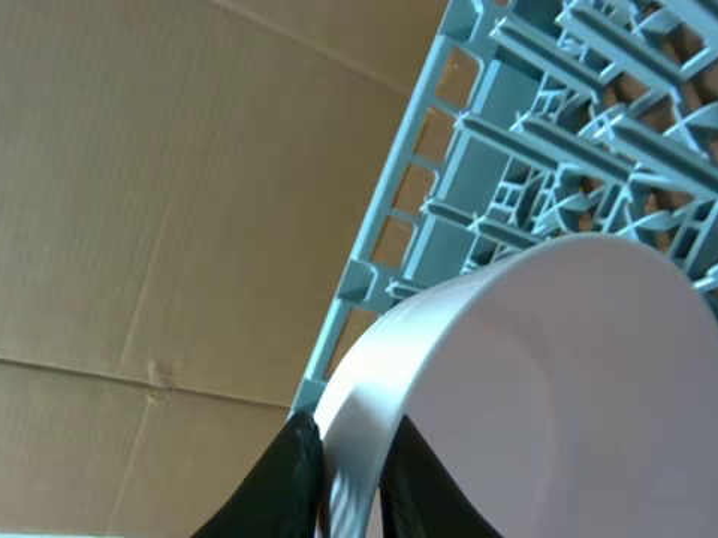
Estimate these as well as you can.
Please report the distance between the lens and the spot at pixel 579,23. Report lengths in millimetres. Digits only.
226
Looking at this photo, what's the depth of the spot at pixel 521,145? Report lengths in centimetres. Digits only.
29.8
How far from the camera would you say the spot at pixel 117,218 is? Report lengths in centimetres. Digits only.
44.8
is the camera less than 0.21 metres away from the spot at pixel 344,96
nope
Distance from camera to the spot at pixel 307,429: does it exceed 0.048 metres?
yep
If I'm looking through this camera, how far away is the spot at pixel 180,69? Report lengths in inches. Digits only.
16.8
